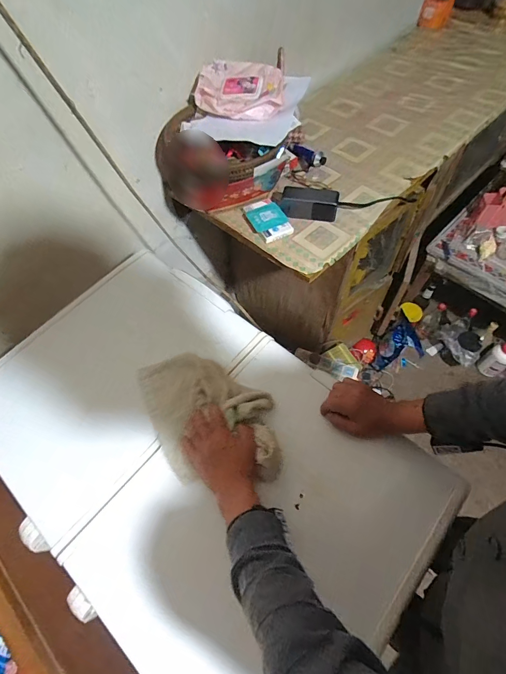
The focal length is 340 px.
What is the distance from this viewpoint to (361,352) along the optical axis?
1.501 m

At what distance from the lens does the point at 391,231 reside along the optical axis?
41.99 inches

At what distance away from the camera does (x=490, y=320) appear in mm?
1541

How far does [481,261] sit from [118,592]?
4.748 feet

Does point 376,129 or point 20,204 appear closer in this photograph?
point 20,204

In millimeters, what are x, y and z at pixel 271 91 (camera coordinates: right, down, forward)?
(40, -539, 750)

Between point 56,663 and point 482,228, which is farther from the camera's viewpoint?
point 482,228

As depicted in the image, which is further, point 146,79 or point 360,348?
point 360,348

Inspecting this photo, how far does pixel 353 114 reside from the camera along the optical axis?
3.442ft

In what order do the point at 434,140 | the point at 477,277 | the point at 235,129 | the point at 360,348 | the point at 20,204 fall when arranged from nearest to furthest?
1. the point at 20,204
2. the point at 235,129
3. the point at 434,140
4. the point at 477,277
5. the point at 360,348

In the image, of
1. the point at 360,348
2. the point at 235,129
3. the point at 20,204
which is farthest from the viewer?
the point at 360,348

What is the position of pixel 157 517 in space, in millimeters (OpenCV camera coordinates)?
(-156, 294, 558)

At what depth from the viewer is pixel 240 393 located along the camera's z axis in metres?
0.635

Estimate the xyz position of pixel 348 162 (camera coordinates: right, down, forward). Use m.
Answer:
(0.256, -0.470, 0.919)

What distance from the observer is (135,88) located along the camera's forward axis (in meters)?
0.741

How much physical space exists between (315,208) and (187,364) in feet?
1.490

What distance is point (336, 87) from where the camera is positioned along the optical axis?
3.562 ft

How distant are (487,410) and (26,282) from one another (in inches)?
37.21

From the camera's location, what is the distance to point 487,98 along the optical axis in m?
1.063

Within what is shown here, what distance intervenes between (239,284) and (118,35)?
0.844 m

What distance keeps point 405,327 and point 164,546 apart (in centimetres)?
125.6

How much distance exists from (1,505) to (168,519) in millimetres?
407

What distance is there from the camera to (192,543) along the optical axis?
21.17 inches
